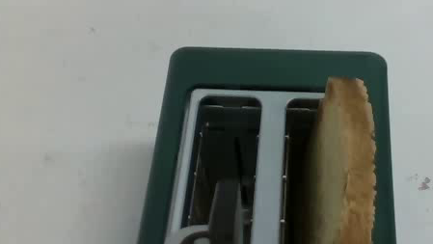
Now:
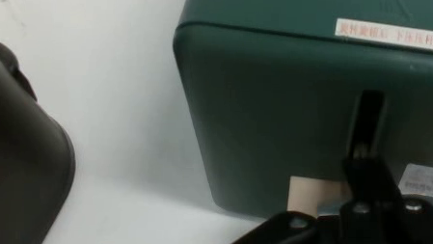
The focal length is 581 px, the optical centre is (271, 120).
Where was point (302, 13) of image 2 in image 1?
out of view
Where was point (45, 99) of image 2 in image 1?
out of view
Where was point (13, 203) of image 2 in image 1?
out of view
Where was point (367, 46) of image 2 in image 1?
out of view
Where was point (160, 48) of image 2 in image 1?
out of view
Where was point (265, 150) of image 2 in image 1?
out of view
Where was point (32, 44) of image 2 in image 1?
out of view
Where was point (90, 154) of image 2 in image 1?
out of view
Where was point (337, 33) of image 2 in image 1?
out of view
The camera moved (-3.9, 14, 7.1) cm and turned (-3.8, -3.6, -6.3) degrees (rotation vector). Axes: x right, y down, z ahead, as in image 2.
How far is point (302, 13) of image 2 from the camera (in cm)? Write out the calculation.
In image 1: out of view, so can't triangulate
Depth by eye ≈ 17.6 cm
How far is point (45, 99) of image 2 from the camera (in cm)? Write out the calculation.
In image 1: out of view, so can't triangulate
Depth by eye ≈ 35.5 cm
